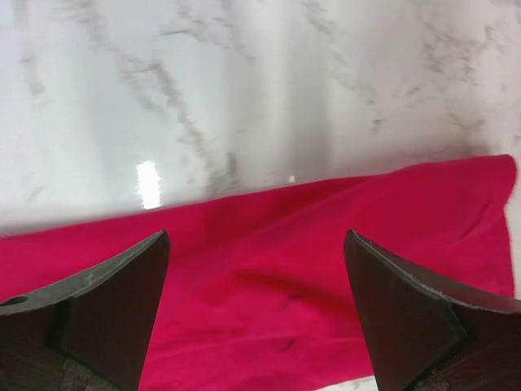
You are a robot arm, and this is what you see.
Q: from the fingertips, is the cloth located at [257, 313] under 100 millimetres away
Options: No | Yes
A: Yes
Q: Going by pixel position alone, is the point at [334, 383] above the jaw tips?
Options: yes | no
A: no
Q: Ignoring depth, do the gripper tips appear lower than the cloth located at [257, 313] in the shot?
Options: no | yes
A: no
